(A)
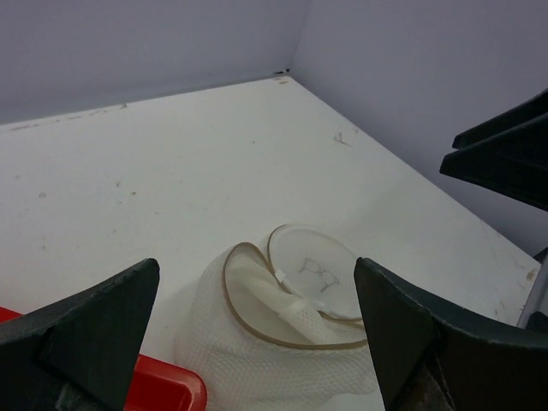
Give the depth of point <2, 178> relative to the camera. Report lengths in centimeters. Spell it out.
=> forty-two centimetres
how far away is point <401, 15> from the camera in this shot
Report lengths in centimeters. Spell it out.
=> sixty-eight centimetres
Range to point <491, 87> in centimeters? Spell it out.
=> sixty-two centimetres
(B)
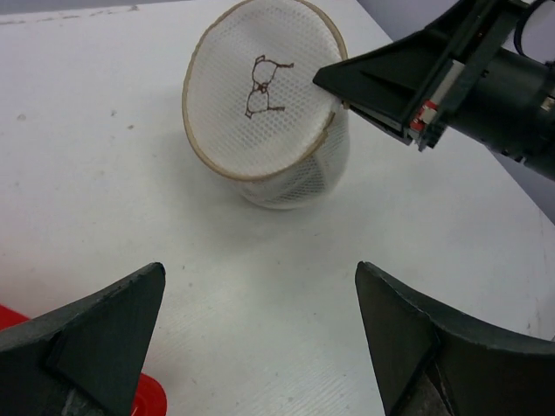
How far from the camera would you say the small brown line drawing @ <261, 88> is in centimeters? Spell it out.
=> twenty-nine centimetres
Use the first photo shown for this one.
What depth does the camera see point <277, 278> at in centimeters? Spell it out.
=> thirty-nine centimetres
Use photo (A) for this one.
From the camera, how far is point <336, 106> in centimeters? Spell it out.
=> eighty-seven centimetres
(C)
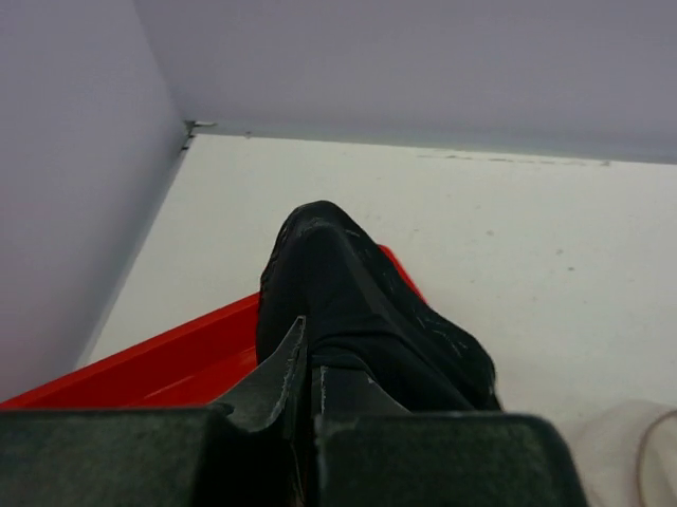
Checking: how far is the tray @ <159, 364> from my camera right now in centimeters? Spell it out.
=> forty-one centimetres
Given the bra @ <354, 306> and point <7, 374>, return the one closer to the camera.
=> the bra @ <354, 306>
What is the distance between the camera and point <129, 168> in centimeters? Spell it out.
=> fifty-nine centimetres
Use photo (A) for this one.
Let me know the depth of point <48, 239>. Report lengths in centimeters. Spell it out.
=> thirty-eight centimetres
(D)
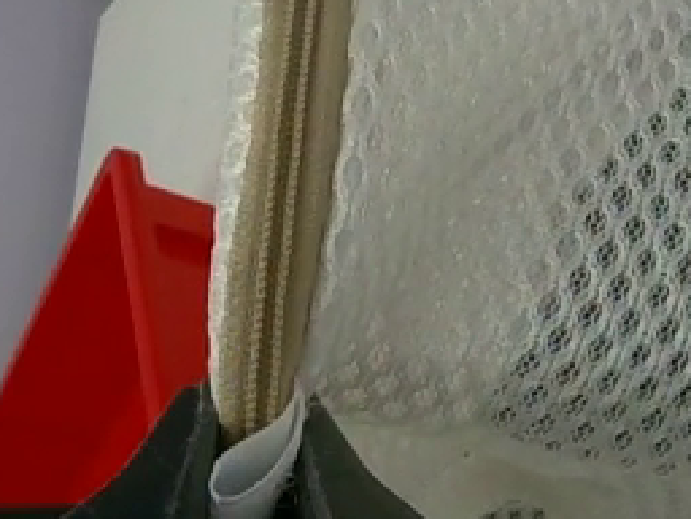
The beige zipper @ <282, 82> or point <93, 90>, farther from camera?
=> point <93, 90>
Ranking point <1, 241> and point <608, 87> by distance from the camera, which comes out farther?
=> point <1, 241>
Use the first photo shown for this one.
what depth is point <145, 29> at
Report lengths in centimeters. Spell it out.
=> fifty-eight centimetres
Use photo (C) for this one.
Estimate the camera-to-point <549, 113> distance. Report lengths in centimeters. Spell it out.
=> sixty-two centimetres
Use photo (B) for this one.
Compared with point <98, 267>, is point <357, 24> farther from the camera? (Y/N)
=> Y
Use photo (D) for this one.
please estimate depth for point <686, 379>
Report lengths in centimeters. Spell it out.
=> fourteen centimetres
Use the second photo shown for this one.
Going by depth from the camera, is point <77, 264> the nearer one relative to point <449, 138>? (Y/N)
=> Y
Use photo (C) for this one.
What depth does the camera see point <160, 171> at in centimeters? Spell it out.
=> sixty-five centimetres
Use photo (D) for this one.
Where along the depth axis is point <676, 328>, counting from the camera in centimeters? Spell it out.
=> fourteen centimetres
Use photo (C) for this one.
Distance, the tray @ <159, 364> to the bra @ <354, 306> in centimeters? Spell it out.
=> thirty-five centimetres
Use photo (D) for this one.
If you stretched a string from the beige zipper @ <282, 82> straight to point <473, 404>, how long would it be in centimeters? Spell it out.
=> five centimetres
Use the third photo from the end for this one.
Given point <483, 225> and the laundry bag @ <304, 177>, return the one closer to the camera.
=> the laundry bag @ <304, 177>
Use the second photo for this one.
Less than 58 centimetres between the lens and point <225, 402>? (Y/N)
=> Y
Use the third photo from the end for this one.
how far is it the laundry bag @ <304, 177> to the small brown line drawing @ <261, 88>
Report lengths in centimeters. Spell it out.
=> nine centimetres
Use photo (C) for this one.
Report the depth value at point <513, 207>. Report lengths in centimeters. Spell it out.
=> fifty-eight centimetres
